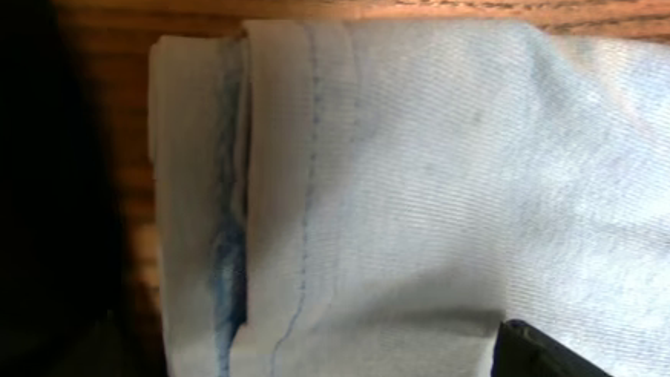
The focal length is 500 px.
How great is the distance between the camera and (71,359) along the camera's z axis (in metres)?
0.076

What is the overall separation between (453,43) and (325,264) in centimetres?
4.8

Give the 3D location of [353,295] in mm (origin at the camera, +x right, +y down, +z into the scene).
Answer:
(4, 22, 103)

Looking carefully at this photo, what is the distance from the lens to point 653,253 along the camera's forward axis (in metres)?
0.109

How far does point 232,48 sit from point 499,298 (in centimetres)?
7.5

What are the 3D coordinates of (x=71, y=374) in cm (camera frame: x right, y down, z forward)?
(-4.1, 2.9, 7.6)

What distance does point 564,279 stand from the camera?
0.109 metres

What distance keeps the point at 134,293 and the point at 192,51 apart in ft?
0.174

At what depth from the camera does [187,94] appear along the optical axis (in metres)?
0.090

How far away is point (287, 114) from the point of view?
3.53 inches

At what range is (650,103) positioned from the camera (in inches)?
3.94

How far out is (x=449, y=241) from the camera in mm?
102

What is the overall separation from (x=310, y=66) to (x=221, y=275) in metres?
0.044

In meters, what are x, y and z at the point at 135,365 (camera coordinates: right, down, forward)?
(-0.044, 0.039, 0.109)

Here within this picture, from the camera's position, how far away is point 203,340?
10.2cm

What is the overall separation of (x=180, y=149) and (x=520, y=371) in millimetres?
72

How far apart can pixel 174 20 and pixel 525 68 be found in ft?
0.220

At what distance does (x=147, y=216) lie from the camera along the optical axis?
4.00 inches
